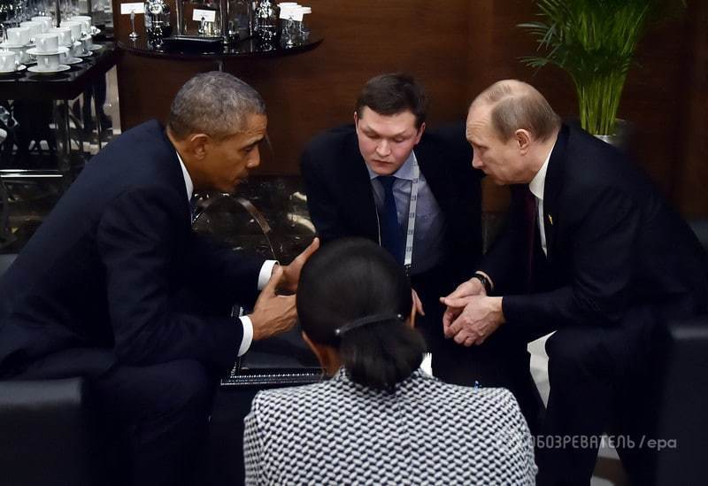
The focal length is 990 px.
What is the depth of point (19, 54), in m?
5.146
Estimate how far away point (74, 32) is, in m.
5.461
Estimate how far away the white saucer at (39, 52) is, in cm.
497.7
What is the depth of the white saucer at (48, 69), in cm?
498.8
